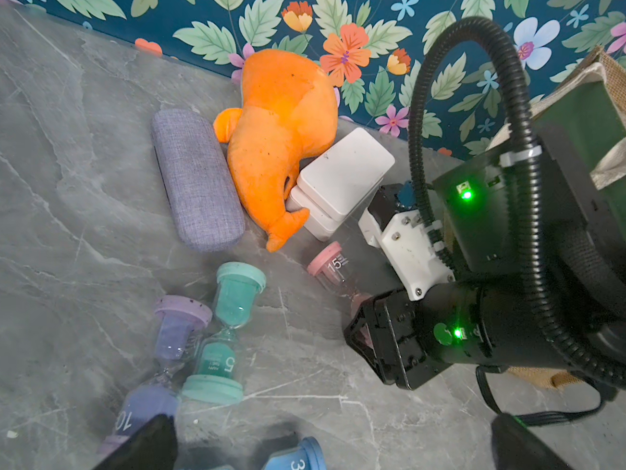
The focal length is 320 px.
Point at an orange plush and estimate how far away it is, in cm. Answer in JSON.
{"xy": [282, 129], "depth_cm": 33.9}
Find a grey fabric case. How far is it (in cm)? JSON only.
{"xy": [208, 213], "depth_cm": 29.1}
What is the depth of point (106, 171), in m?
0.308
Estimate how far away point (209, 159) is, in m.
0.316
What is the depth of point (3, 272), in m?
0.239
